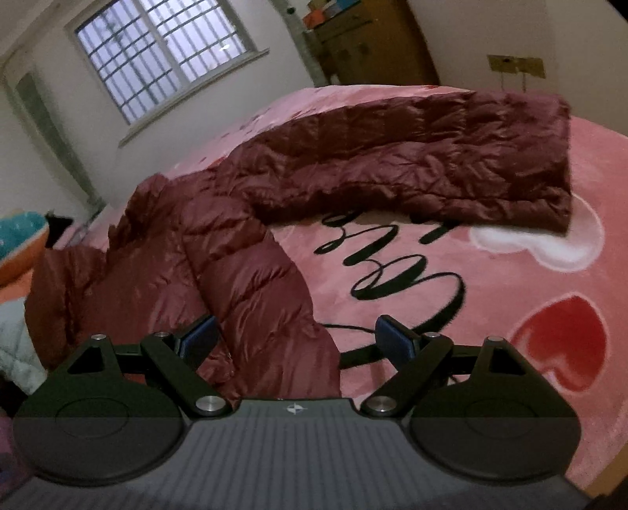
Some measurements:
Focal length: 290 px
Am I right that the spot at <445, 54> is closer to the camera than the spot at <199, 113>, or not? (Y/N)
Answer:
Y
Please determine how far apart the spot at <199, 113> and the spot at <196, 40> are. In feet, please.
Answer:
2.3
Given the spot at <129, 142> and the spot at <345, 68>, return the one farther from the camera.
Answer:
spot at <129, 142>
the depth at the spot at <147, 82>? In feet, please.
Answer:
6.1
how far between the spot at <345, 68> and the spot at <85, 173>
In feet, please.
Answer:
7.4
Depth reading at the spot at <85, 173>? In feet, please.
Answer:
6.3
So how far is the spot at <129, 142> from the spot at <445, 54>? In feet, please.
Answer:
7.6
